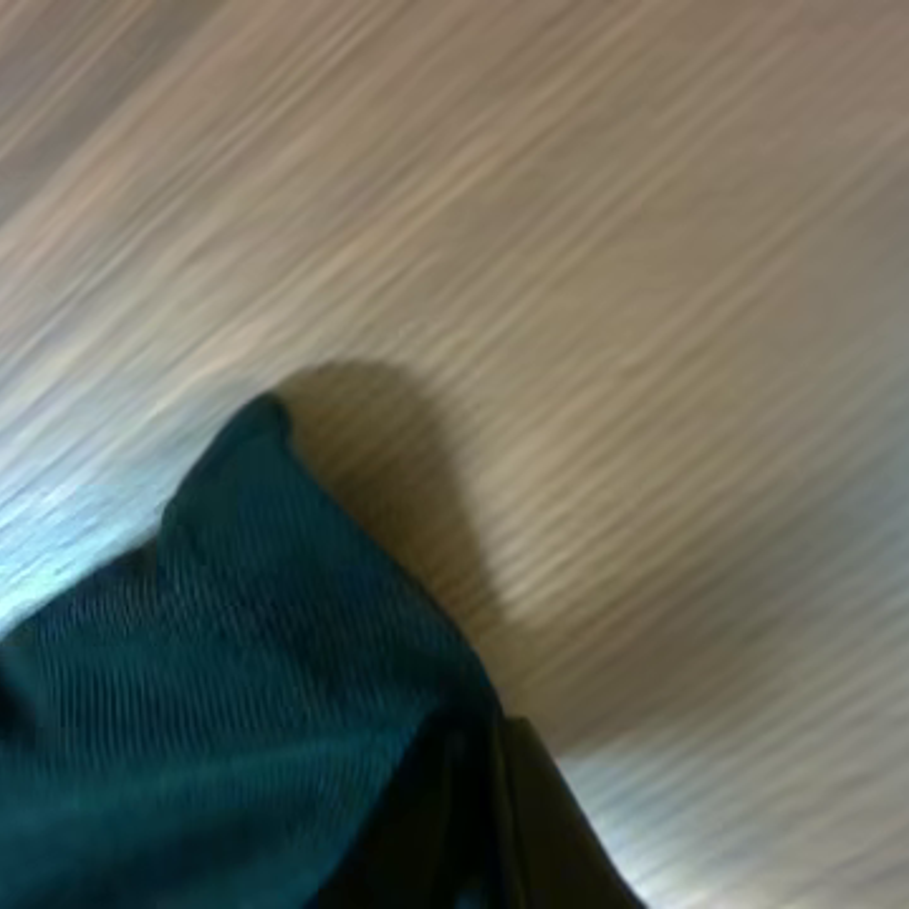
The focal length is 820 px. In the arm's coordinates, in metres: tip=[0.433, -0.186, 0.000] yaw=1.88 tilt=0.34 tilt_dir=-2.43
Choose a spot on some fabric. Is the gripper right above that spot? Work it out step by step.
Fabric: pixel (223, 741)
Going straight down, the gripper lands at: (478, 727)
Gap right in the image ≈ -0.032 m
Gap up in the image ≈ -0.001 m
Image right, in the arm's axes = (cos(yaw), sin(yaw)) = (cos(1.88), sin(1.88)) = (-0.304, 0.953)
Image up, in the arm's axes = (-sin(yaw), cos(yaw)) = (-0.953, -0.304)
Move = gap right × image right + gap up × image up = -0.032 × (-0.304, 0.953) + (-0.001) × (-0.953, -0.304) = (0.011, -0.030) m
New position = tip + move = (0.433, -0.186) + (0.011, -0.030) = (0.444, -0.216) m
Distance to move = √(0.011² + (-0.030)²) = 0.032 m
Lined up (within 0.02 m)? 0.032 ≥ 0.02, so no
